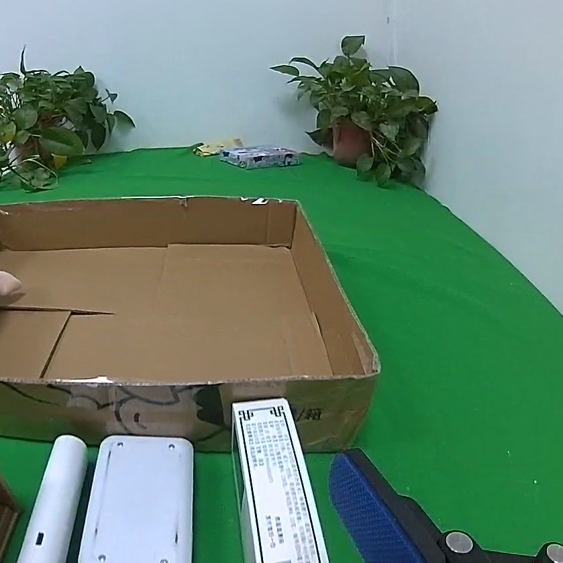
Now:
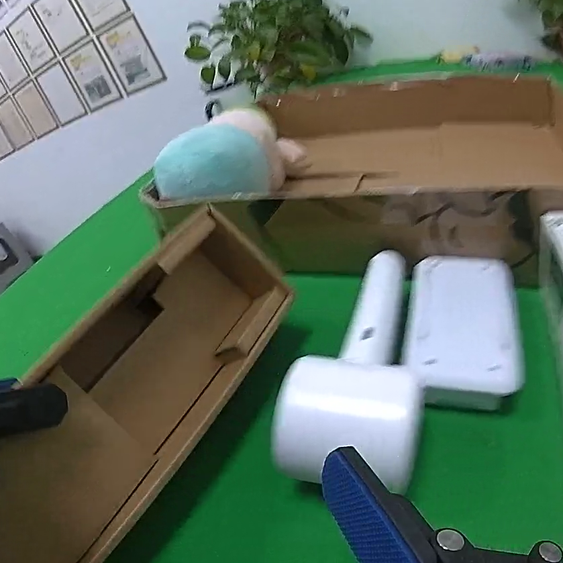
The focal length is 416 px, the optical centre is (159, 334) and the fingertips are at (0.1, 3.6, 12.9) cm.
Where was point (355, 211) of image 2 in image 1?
[41, 397]
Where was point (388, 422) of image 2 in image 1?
out of view
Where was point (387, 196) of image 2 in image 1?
[71, 387]
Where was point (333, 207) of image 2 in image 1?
[20, 392]
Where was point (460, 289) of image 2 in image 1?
[139, 477]
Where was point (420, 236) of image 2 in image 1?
[105, 418]
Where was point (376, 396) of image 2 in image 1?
out of view
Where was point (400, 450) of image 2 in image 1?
out of view
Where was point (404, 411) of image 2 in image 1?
out of view
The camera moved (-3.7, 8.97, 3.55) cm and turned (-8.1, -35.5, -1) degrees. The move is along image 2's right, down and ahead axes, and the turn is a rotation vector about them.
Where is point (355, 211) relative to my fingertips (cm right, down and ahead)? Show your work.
In image 1: (41, 397)
Lens distortion: too large to triangulate
Estimated depth ≈ 26.5 cm
Right of the camera ≈ 14.1 cm
Down from the camera ≈ -8.8 cm
Offset = (right, down, depth) − fingertips = (14.1, -8.8, 26.5) − (0.1, 3.6, 12.9) = (14.0, -12.4, 13.6) cm
Between the fingers? no
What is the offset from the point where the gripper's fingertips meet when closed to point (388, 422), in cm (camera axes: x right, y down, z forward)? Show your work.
In image 1: out of view, so can't triangulate
Estimated depth ≈ 15.3 cm
Right of the camera ≈ 9.6 cm
Down from the camera ≈ 3.7 cm
Offset = (right, down, depth) − fingertips = (9.6, 3.7, 15.3) − (0.1, 3.6, 12.9) = (9.5, 0.1, 2.4) cm
Between the fingers? no
